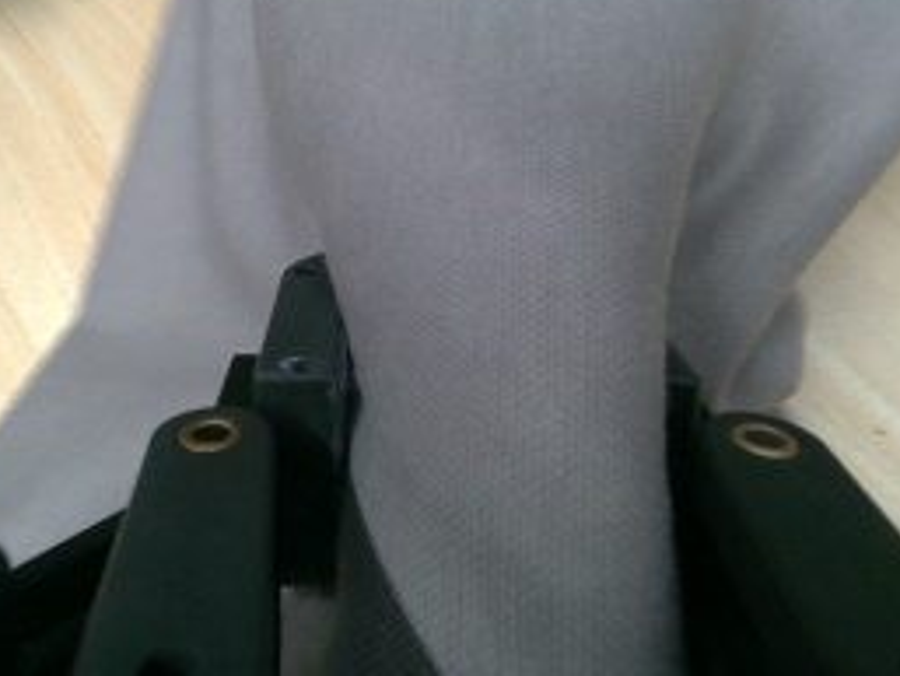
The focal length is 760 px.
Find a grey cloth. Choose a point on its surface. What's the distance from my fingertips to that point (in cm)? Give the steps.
Where the fingertips would meet: pixel (426, 299), depth ≈ 11.2 cm
Grey cloth: pixel (562, 61), depth ≈ 7.8 cm
Ahead = object depth - fingertip depth = 7.8 - 11.2 = -3.4 cm
Right of the fingertips ≈ 1.1 cm
Down from the fingertips ≈ -2.6 cm
Distance = √(ahead² + right² + down²) = √((-3.4)² + 1.1² + (-2.6)²) = 4.4 cm
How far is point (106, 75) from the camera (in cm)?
19.9
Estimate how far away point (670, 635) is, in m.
0.069
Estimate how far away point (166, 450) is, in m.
0.068
